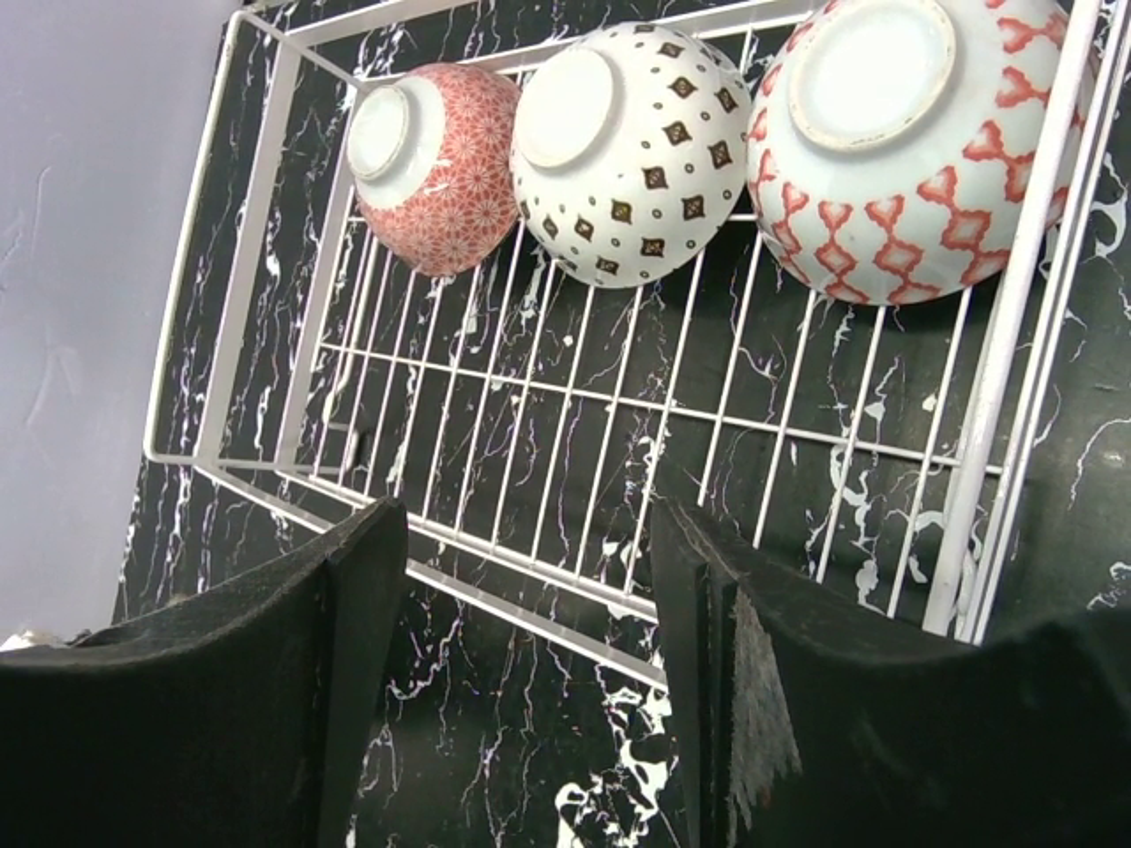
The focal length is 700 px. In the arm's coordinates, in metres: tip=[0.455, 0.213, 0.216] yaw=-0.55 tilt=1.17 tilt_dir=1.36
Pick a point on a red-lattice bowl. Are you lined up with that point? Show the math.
Red-lattice bowl: pixel (430, 133)
Going straight down, the gripper lands at: (815, 527)
Gap right in the picture ≈ -0.140 m
Gap up in the picture ≈ 0.191 m
Picture right, in the arm's axes = (cos(yaw), sin(yaw)) = (cos(-0.55), sin(-0.55)) = (0.853, -0.523)
Picture up, in the arm's axes = (-sin(yaw), cos(yaw)) = (0.523, 0.853)
Move = gap right × picture right + gap up × picture up = -0.140 × (0.853, -0.523) + 0.191 × (0.523, 0.853) = (-0.020, 0.236) m
New position = tip + move = (0.455, 0.213) + (-0.020, 0.236) = (0.435, 0.449) m
Length of the move = √((-0.020)² + 0.236²) = 0.237 m
Lined up (within 0.02 m)? 0.237 ≥ 0.02, so no
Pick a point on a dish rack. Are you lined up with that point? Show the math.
Dish rack: pixel (363, 301)
Going straight down, the gripper lands at: (815, 527)
Gap right in the picture ≈ -0.270 m
Gap up in the picture ≈ 0.152 m
Picture right, in the arm's axes = (cos(yaw), sin(yaw)) = (cos(-0.55), sin(-0.55)) = (0.853, -0.523)
Picture up, in the arm's axes = (-sin(yaw), cos(yaw)) = (0.523, 0.853)
Move = gap right × picture right + gap up × picture up = -0.270 × (0.853, -0.523) + 0.152 × (0.523, 0.853) = (-0.151, 0.271) m
New position = tip + move = (0.455, 0.213) + (-0.151, 0.271) = (0.304, 0.484) m
Length of the move = √((-0.151)² + 0.271²) = 0.310 m
Lined up (within 0.02 m)? 0.310 ≥ 0.02, so no
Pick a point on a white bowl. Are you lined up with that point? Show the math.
White bowl: pixel (630, 122)
Going straight down, the gripper lands at: (815, 527)
Gap right in the picture ≈ -0.029 m
Gap up in the picture ≈ 0.153 m
Picture right, in the arm's axes = (cos(yaw), sin(yaw)) = (cos(-0.55), sin(-0.55)) = (0.853, -0.523)
Picture up, in the arm's axes = (-sin(yaw), cos(yaw)) = (0.523, 0.853)
Move = gap right × picture right + gap up × picture up = -0.029 × (0.853, -0.523) + 0.153 × (0.523, 0.853) = (0.055, 0.146) m
New position = tip + move = (0.455, 0.213) + (0.055, 0.146) = (0.510, 0.359) m
Length of the move = √(0.055² + 0.146²) = 0.156 m
Lined up (within 0.02 m)? 0.156 ≥ 0.02, so no
